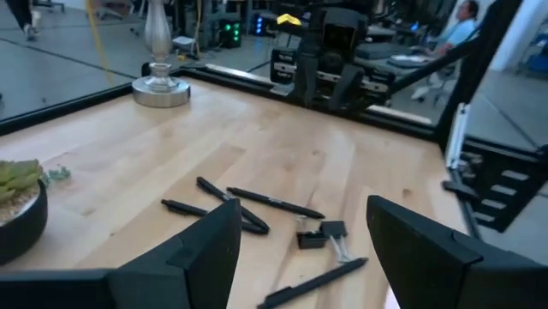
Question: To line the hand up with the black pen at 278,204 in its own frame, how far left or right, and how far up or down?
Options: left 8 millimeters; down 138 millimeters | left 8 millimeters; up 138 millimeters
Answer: left 8 millimeters; down 138 millimeters

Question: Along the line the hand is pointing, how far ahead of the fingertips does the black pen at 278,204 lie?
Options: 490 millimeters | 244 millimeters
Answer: 244 millimeters

